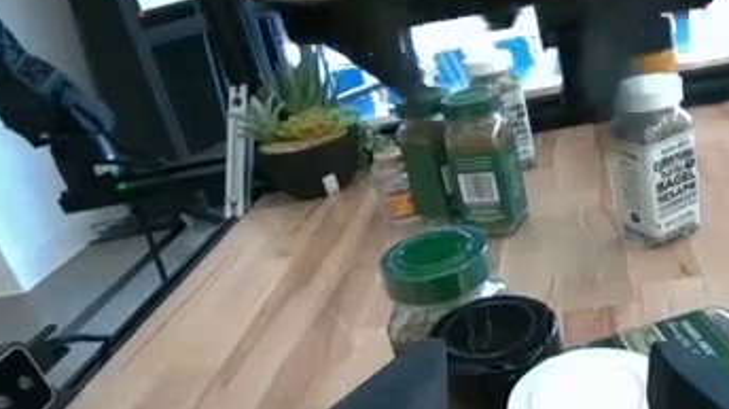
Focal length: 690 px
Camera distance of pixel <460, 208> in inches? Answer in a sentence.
The depth is 20.5 inches.
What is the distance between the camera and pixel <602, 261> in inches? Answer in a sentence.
I'd say 17.3 inches.
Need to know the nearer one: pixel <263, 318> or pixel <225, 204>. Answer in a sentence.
That would be pixel <263, 318>.
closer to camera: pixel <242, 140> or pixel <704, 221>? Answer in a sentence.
That's pixel <704, 221>.
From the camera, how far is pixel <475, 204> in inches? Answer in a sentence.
It's about 20.1 inches away.
